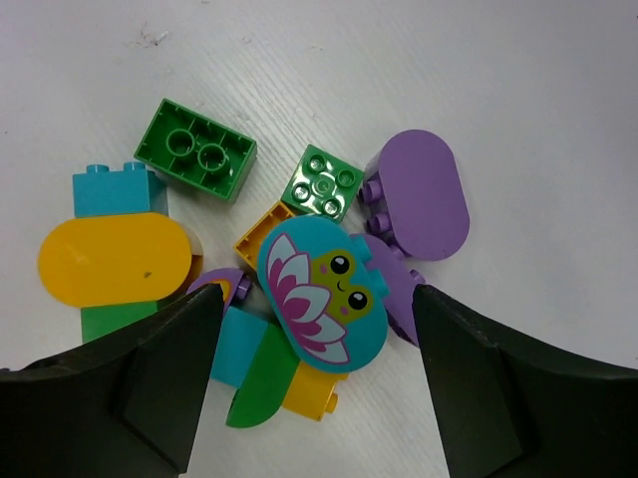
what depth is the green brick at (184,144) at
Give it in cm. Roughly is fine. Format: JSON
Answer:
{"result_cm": 19}
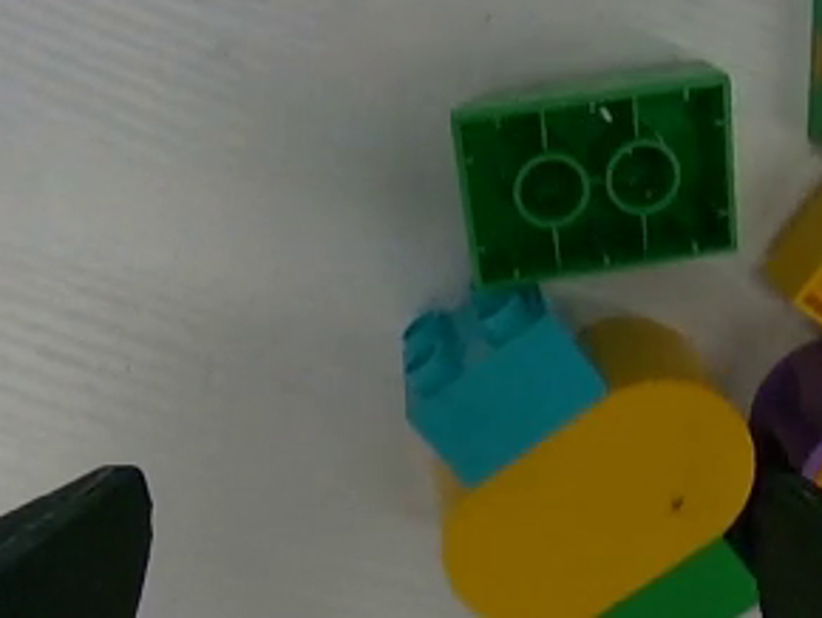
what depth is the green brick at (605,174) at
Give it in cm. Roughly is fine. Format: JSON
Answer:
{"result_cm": 19}
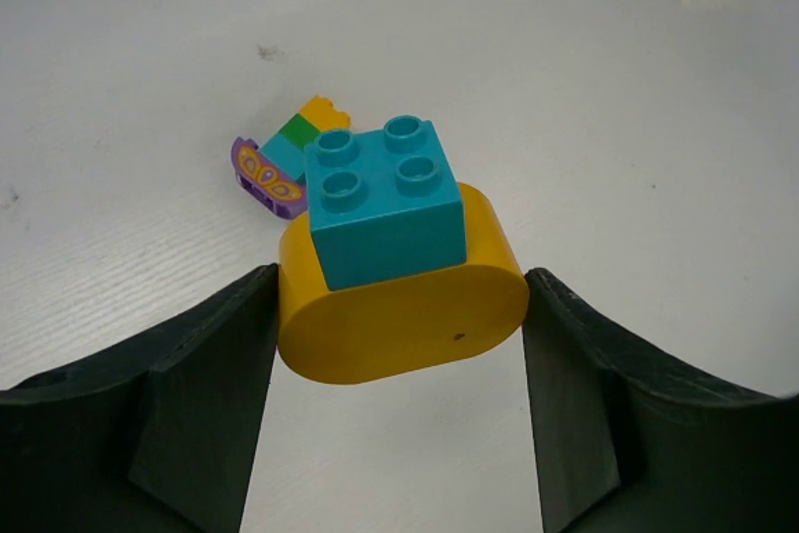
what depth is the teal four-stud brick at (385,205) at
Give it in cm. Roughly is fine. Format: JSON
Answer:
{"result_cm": 11}
